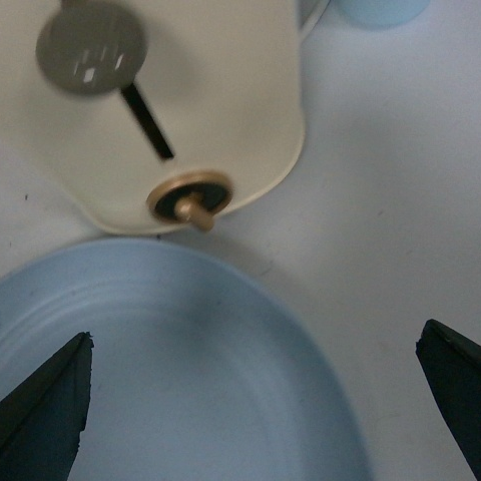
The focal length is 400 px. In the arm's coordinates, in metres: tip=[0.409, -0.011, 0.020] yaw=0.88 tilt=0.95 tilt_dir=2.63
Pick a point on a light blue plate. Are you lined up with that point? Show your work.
Light blue plate: at (212, 388)
Spot straight below the gripper: (266, 370)
Offset right in the picture ≈ -0.025 m
Offset up in the picture ≈ -0.008 m
Picture right, in the arm's axes = (cos(yaw), sin(yaw)) = (cos(0.88), sin(0.88)) = (0.637, 0.771)
Picture up, in the arm's axes = (-sin(yaw), cos(yaw)) = (-0.771, 0.637)
Move = offset right × picture right + offset up × picture up = -0.025 × (0.637, 0.771) + (-0.008) × (-0.771, 0.637) = (-0.010, -0.024) m
Target = tip + move = (0.409, -0.011) + (-0.010, -0.024) = (0.399, -0.035) m
Length of the move = √((-0.010)² + (-0.024)²) = 0.026 m
Lined up (within 0.02 m)? 0.026 ≥ 0.02, so no
